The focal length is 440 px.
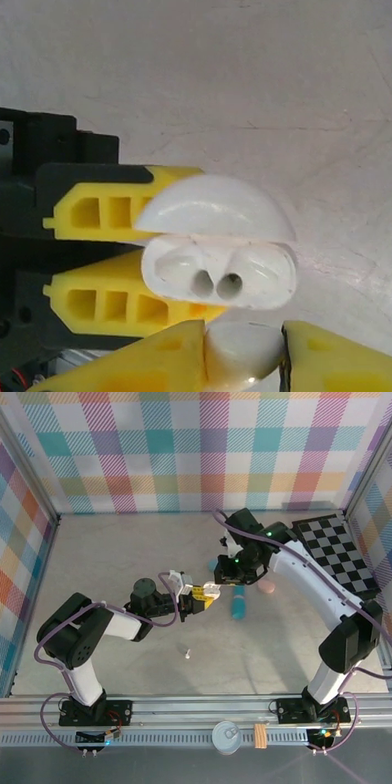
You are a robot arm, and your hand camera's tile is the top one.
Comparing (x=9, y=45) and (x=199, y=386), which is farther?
(x=9, y=45)

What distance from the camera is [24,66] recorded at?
0.386 m

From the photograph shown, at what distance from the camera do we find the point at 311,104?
274 mm

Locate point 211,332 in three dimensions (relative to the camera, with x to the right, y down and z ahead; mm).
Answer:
(3, 26, 85)

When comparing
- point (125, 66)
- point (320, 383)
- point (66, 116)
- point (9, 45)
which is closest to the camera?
point (320, 383)

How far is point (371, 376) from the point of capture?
68 millimetres

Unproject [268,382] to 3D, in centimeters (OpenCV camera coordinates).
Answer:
(5.8, 14.8, 34.6)

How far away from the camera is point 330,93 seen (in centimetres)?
26.7

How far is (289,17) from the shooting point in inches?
10.53

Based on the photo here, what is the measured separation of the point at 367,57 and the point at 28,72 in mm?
284

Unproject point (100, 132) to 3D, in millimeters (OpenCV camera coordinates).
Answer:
(-78, -53, 364)

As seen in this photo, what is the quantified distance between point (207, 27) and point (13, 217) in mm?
202

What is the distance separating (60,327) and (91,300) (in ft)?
0.043

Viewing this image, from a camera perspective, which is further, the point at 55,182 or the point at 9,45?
the point at 9,45

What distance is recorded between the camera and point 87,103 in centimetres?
36.4

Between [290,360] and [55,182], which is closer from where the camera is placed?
[290,360]

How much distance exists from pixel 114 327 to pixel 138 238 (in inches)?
1.20

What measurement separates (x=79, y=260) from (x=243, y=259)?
0.073m

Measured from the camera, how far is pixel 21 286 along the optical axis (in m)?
0.155

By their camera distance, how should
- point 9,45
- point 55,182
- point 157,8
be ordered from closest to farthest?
1. point 55,182
2. point 157,8
3. point 9,45

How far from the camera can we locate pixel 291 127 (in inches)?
11.23

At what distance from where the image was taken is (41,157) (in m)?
0.178
